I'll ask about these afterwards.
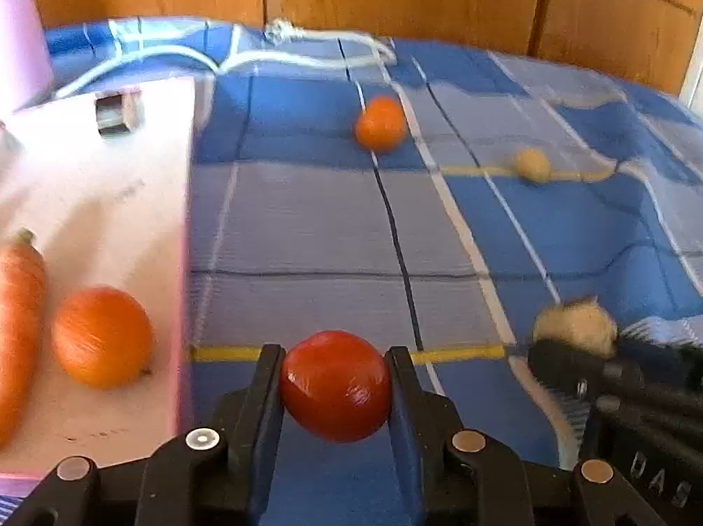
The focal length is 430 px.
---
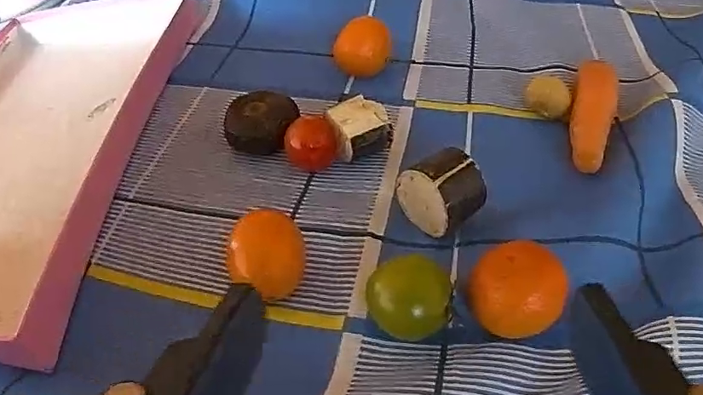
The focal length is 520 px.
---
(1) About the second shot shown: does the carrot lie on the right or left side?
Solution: Right.
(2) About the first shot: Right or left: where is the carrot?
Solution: Left.
